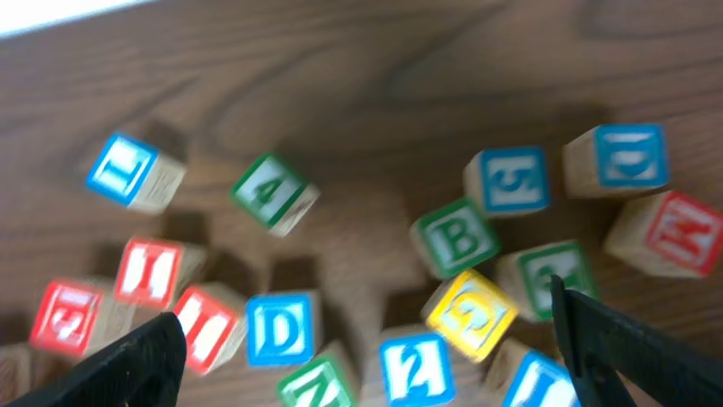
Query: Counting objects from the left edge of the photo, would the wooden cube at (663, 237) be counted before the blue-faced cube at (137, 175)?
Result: No.
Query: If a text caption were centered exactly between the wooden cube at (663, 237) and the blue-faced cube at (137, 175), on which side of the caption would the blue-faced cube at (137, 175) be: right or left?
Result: Left.
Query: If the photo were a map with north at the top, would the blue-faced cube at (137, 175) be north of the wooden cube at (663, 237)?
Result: Yes.
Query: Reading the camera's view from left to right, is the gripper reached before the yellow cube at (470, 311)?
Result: Yes.
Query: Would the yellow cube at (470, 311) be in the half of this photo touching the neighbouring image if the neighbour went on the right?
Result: Yes.
